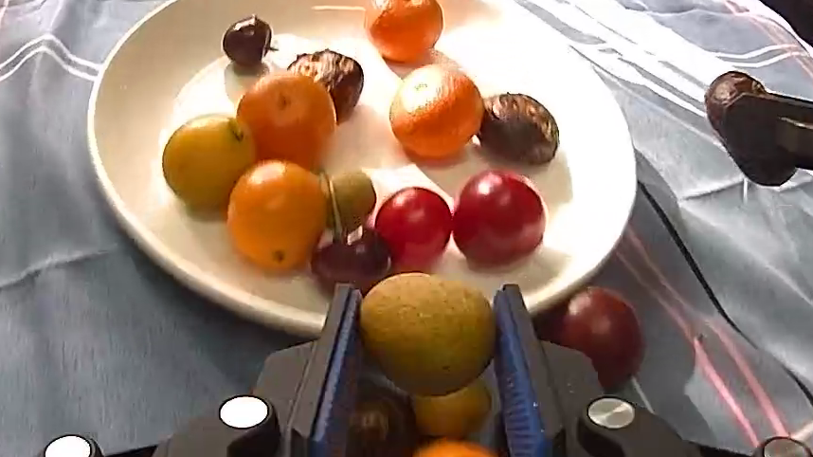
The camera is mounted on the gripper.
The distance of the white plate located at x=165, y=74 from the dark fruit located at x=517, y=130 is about 177 mm.
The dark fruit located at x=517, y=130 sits 274 mm from the camera.
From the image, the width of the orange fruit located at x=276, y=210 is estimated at 35 mm.
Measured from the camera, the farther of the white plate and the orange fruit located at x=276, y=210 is the white plate.
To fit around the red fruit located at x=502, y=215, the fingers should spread 36 mm.
